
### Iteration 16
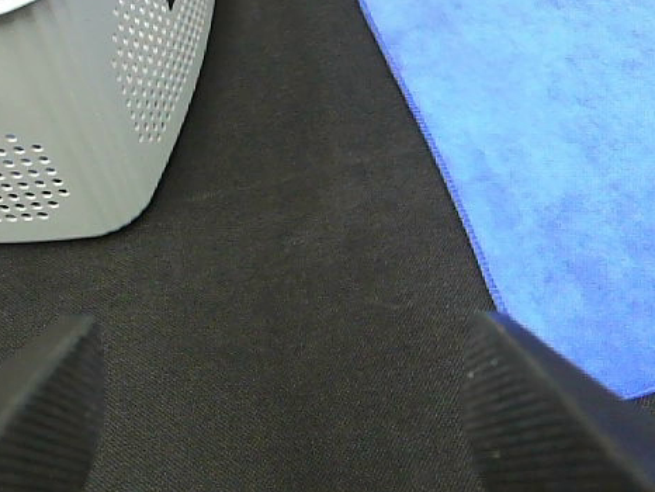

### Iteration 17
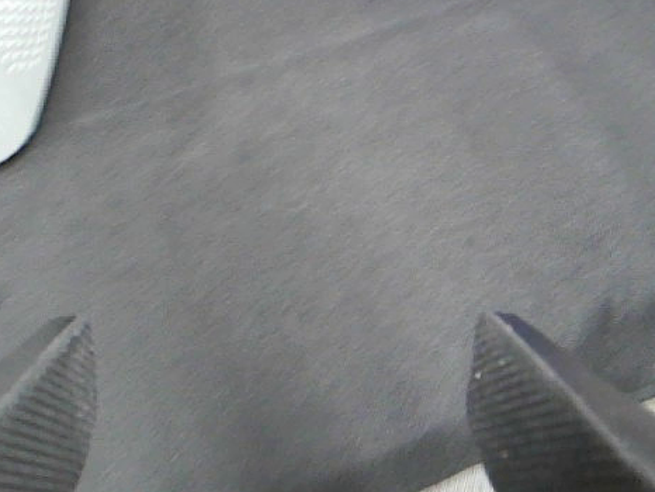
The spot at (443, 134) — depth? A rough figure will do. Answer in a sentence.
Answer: Its depth is about 454 mm.
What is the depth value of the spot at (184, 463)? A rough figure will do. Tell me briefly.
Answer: Roughly 363 mm from the viewpoint.
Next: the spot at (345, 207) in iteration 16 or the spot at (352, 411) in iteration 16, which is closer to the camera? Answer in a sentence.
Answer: It's the spot at (352, 411) in iteration 16.
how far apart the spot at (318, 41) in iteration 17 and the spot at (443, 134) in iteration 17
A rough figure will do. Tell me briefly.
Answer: Straight line: 114 mm.
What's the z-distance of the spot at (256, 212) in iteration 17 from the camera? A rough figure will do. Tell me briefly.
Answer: Maybe 427 mm.
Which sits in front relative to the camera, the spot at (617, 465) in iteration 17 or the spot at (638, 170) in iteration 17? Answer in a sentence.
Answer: The closer one is the spot at (617, 465) in iteration 17.
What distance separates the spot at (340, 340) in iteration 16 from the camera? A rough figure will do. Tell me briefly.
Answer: Maybe 404 mm.
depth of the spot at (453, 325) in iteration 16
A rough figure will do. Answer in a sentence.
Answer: It's roughly 407 mm from the lens.
